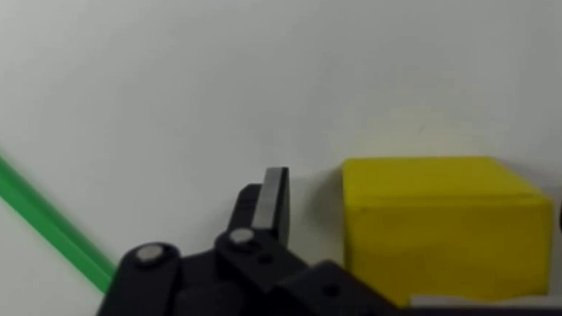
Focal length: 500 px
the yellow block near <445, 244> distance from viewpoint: 12.9 centimeters.
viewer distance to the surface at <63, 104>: 17.3 centimeters.
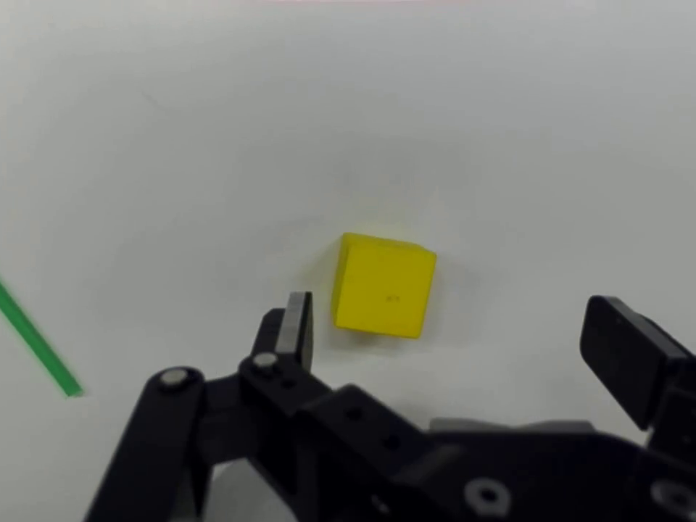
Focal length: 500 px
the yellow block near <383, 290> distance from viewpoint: 27.2 centimeters.
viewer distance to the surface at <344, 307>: 27.3 centimeters.
